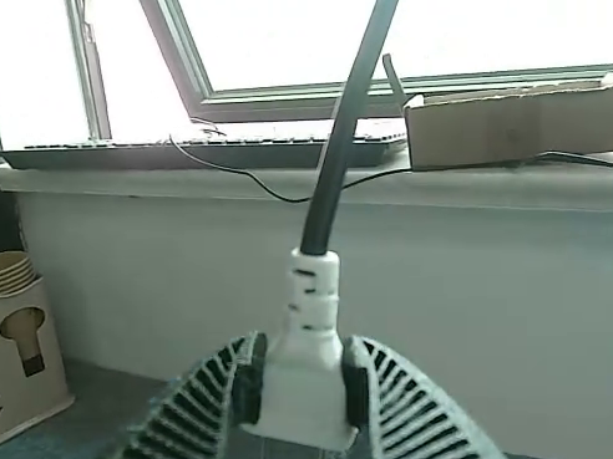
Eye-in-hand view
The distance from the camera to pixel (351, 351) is 4.7in.
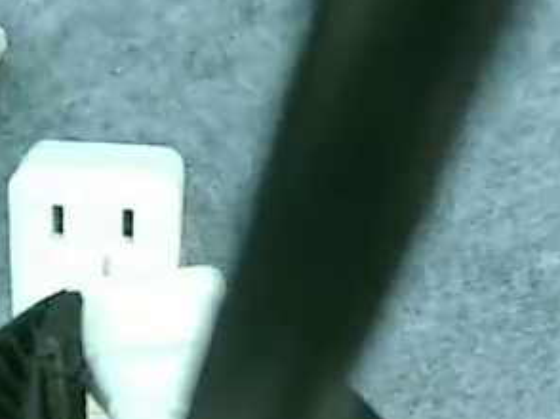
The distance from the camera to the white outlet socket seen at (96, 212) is 5.7in.
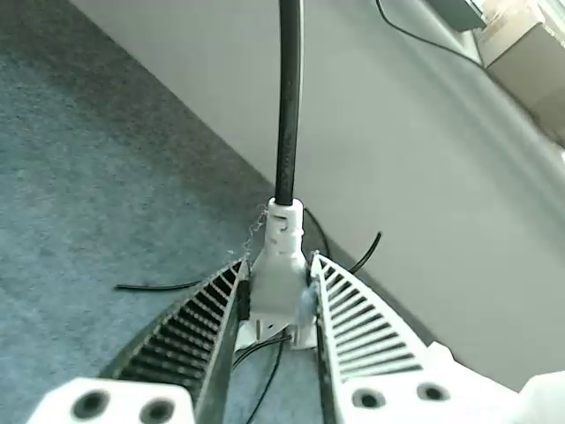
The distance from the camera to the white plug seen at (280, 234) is 4.4in.
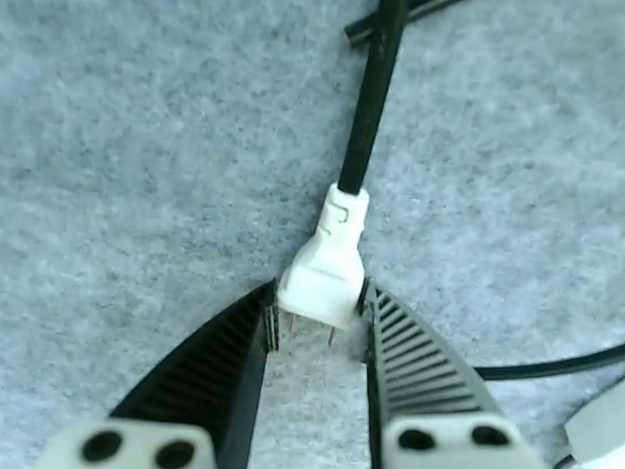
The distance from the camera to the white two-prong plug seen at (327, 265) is 4.3in.
